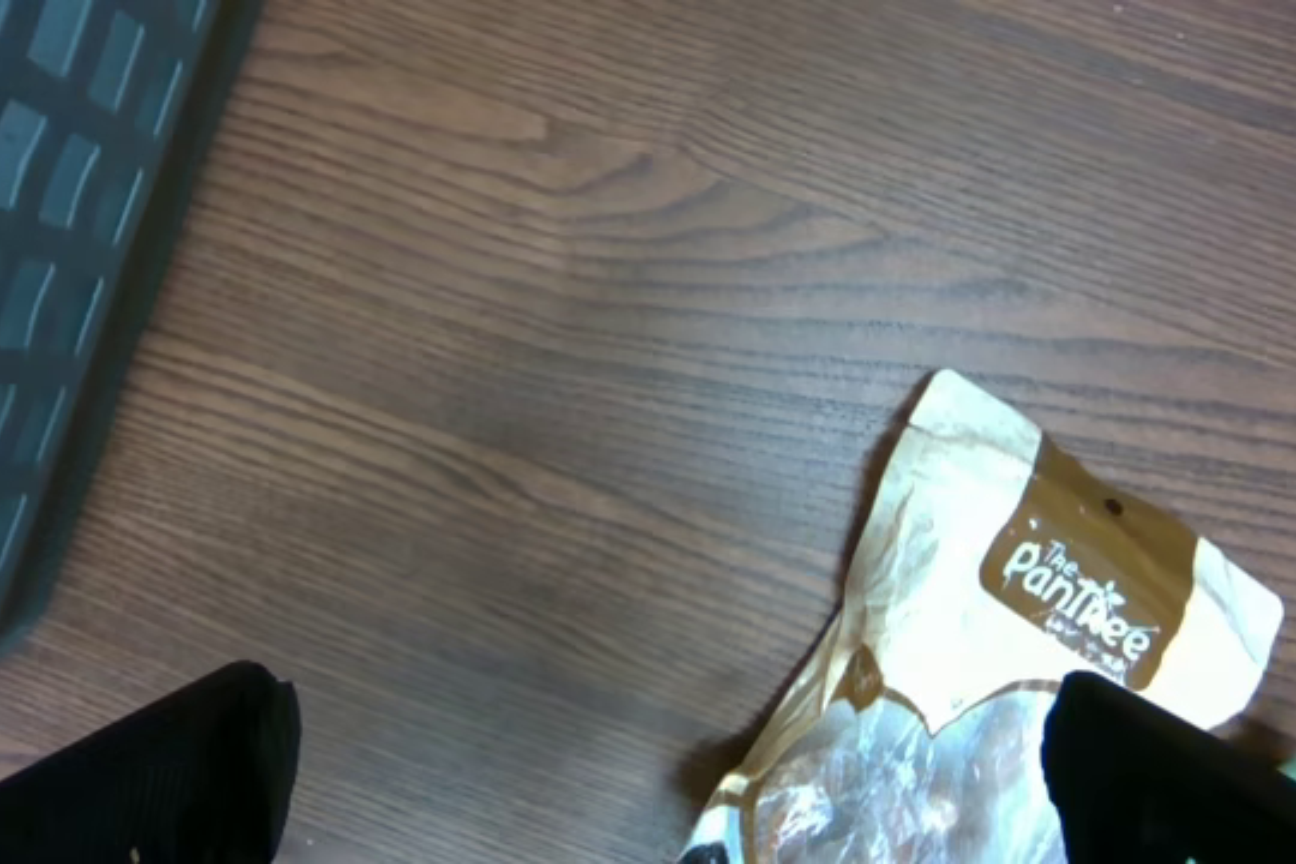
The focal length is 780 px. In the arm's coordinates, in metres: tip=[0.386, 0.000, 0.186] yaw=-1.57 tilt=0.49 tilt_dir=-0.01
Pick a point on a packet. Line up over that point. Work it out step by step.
Packet: at (1028, 577)
Spot straight below the gripper: (652, 541)
Offset right in the picture ≈ 0.126 m
Offset up in the picture ≈ -0.008 m
Picture right, in the arm's axes = (cos(yaw), sin(yaw)) = (cos(-1.57), sin(-1.57)) = (0.001, -1.000)
Picture up, in the arm's axes = (-sin(yaw), cos(yaw)) = (1.000, 0.001)
Move = offset right * picture right + offset up * picture up = 0.126 * (0.001, -1.000) + (-0.008) * (1.000, 0.001) = (-0.008, -0.126) m
Goal = tip + move = (0.386, 0.000) + (-0.008, -0.126) = (0.378, -0.126) m
Length of the move = sqrt((-0.008)^2 + (-0.126)^2) = 0.126 m
Lined up already (within 0.02 m)? 0.126 >= 0.02, so no
